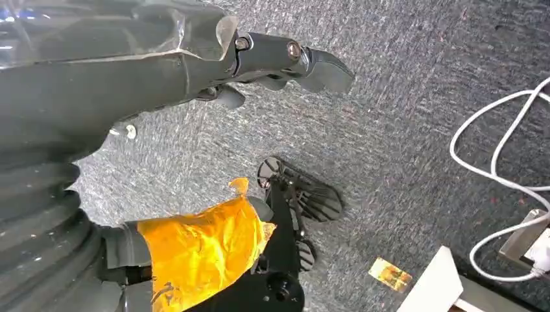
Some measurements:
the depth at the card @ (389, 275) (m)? 0.653 m.
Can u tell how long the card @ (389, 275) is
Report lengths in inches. 3.3 in.
